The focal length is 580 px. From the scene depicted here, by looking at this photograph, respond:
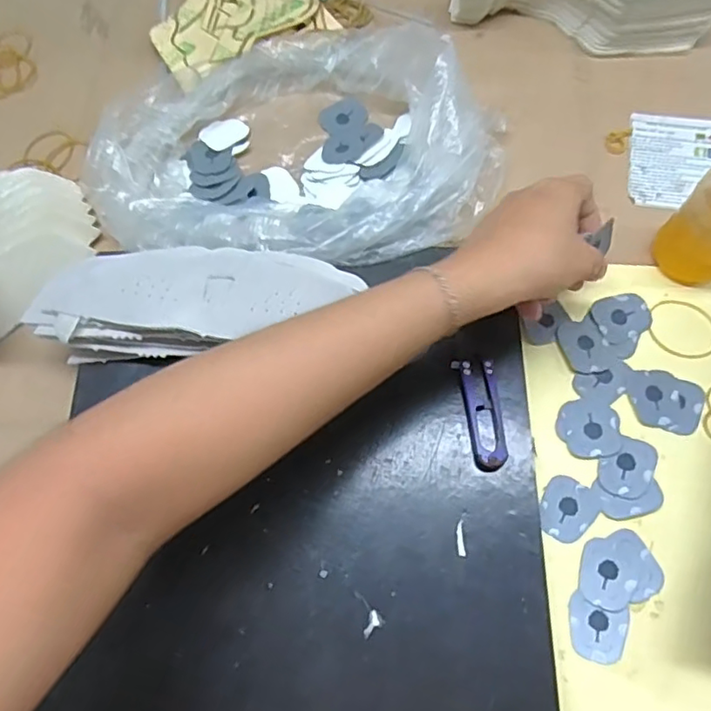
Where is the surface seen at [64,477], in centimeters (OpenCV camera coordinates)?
(-11.0, 4.6, 22.1)

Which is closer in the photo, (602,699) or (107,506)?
(107,506)

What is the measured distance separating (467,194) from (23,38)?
0.444 m

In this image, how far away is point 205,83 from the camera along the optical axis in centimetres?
49.2

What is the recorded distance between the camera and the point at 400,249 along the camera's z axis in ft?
1.350

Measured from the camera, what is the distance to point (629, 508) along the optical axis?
0.362 m

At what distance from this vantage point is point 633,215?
0.445 metres

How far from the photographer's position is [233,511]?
1.175ft

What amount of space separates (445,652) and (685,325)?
0.272 meters

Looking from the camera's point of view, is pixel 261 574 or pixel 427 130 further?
pixel 427 130

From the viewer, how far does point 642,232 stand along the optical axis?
0.440m

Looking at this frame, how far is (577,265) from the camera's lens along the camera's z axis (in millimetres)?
322

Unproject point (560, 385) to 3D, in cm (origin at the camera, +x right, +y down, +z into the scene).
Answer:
(13.8, 2.0, 39.5)

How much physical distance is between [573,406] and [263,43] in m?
0.378

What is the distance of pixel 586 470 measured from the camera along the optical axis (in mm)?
374

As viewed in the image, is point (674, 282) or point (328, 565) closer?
point (328, 565)

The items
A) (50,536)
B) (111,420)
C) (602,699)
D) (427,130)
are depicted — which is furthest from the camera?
(427,130)

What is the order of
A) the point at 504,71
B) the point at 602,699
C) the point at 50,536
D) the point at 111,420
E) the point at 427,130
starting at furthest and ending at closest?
the point at 504,71 > the point at 427,130 > the point at 602,699 > the point at 111,420 > the point at 50,536

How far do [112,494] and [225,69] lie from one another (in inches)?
15.36

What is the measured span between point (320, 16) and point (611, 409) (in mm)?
421

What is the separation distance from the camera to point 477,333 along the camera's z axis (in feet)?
1.262

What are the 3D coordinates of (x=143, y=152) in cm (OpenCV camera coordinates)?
(-16.3, -15.6, 44.8)

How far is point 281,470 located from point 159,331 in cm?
11.8
